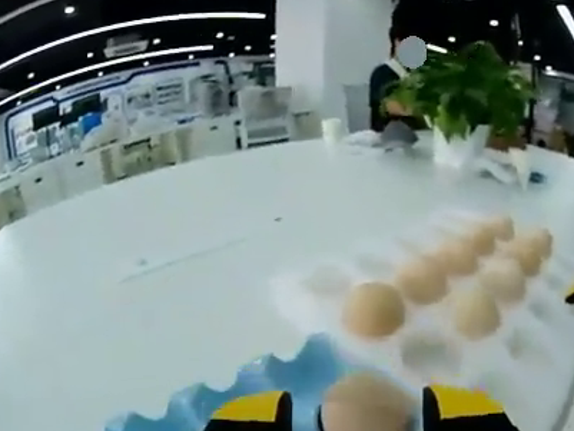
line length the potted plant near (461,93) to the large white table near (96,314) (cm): 71.2
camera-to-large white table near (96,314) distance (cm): 26.7
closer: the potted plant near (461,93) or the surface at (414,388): surface at (414,388)
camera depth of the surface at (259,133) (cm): 268.5
